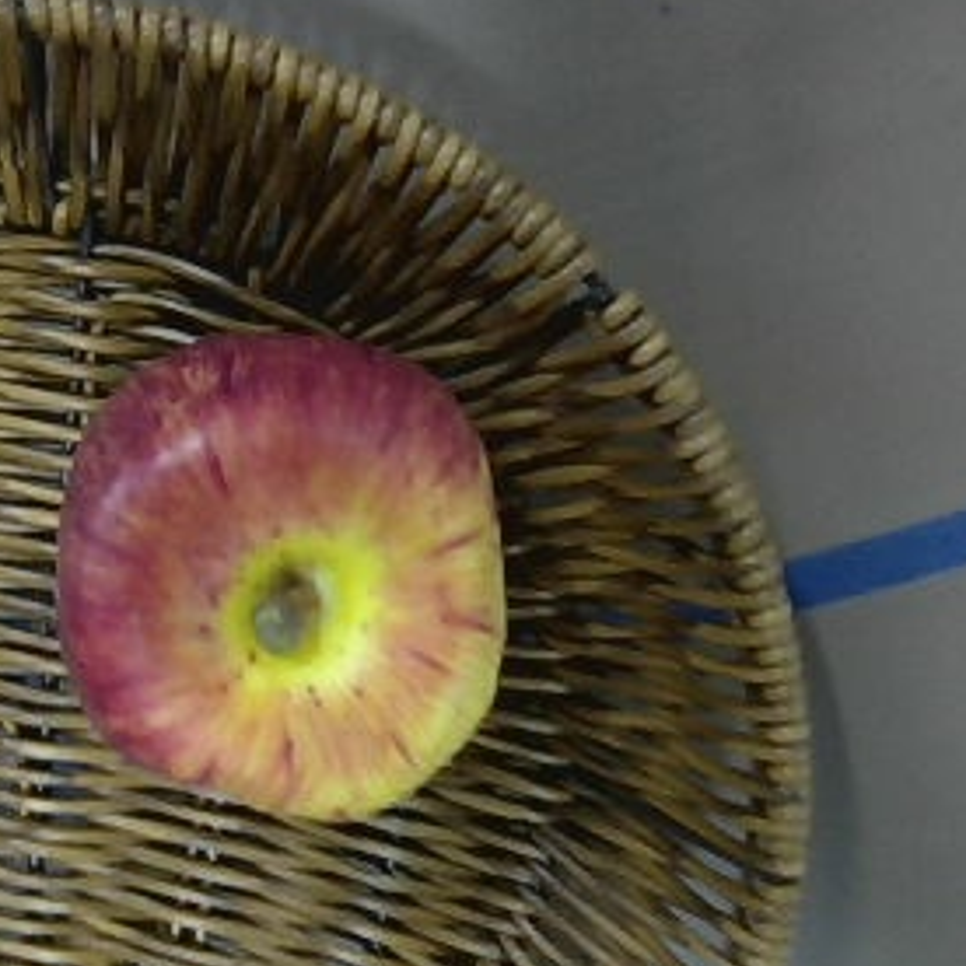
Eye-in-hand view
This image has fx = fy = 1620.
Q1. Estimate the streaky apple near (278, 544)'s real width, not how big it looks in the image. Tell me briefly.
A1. I'd estimate 0.059 m.

